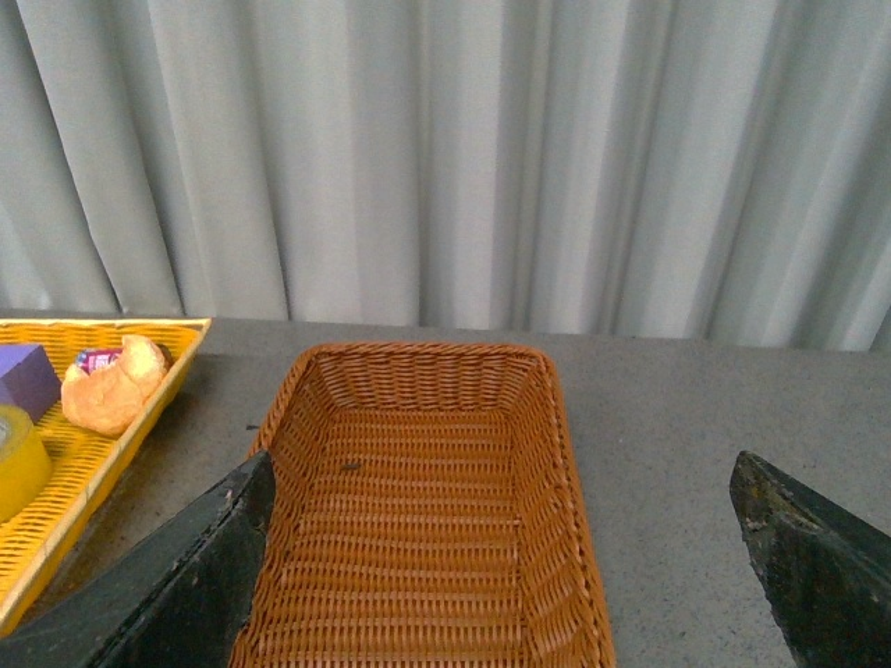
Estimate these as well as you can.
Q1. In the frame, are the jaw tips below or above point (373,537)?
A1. above

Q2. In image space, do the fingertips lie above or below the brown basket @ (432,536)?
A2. above

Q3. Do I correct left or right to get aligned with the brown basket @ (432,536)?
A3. left

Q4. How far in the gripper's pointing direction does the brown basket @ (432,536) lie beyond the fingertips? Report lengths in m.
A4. 0.212 m

